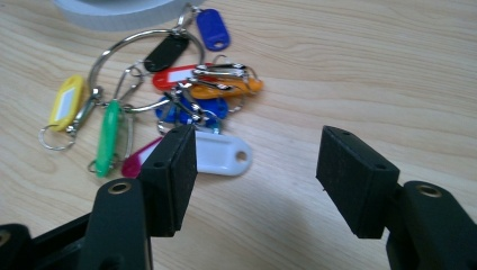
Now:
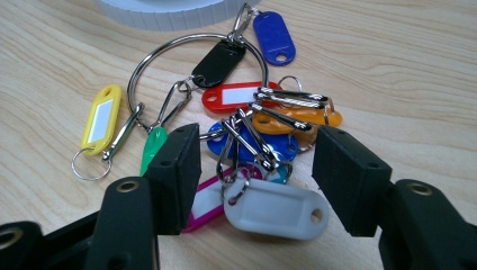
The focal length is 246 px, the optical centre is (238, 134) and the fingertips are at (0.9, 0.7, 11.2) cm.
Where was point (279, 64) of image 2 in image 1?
[217, 49]
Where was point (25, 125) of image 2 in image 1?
out of view
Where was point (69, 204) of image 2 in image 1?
[38, 171]
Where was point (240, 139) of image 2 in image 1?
[180, 105]
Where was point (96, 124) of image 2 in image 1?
[61, 107]
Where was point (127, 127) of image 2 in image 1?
[88, 108]
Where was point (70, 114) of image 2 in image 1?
[38, 102]
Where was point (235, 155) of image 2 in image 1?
[176, 118]
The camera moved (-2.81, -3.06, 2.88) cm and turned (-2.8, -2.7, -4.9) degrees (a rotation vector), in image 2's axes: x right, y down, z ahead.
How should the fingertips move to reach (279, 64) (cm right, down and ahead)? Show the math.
Same point in image 1: (217, 49)
Lens distortion: small
Corrected for the turn = (217, 49) rotated by (2.8, 2.7, 4.9) degrees = (236, 34)
Parallax in x = 236 - 279 = -43 px
Pixels from centre = 236 - 238 = -2 px
Depth = (focal length · move right - pixels from centre · move ahead) / parallax = (246 · (-2.81) - (-2) · 2.88) / (-43) = (-691.26 - (-5.76)) / (-43) = -685.5 / (-43) = 15.9 cm
Right of the camera = (x - centre x) · depth / focal length = (279 - 238) · 15.9 / 246 = 2.6 cm
Down from the camera = (y - centre y) · depth / focal length = (64 - 134) · 15.9 / 246 = -4.5 cm
Offset = (right, down, depth) - fingertips = (2.6, -4.5, 15.9) - (0.9, 0.7, 11.2) = (1.7, -5.2, 4.7) cm
Is that point where the fingertips would close? no
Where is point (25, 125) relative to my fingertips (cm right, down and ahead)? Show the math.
Same point in image 1: out of view, so can't triangulate
Estimated depth ≈ 14.8 cm
Right of the camera ≈ -13.0 cm
Down from the camera ≈ -0.6 cm
Offset = (right, down, depth) - fingertips = (-13.0, -0.6, 14.8) - (0.9, 0.7, 11.2) = (-13.9, -1.3, 3.6) cm
Is that point where the fingertips would close? no
